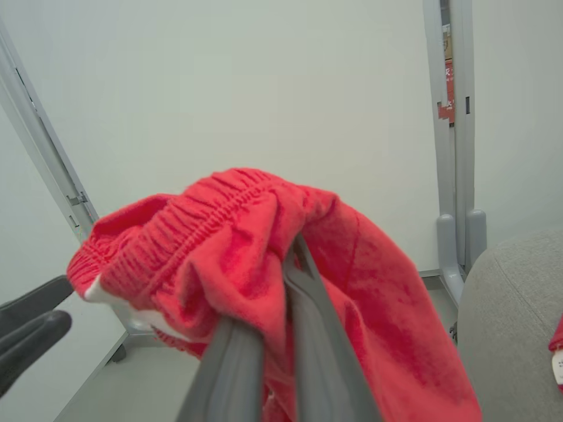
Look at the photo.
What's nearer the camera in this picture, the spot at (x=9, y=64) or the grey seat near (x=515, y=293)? the grey seat near (x=515, y=293)
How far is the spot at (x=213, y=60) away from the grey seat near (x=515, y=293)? 68.1 cm
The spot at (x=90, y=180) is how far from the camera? 80.9 cm
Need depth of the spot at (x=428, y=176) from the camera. 67.5 cm
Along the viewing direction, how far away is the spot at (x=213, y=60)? 63.7 cm
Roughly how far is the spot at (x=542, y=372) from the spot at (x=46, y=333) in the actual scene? 38.4 cm
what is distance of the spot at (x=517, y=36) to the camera 54.3 cm
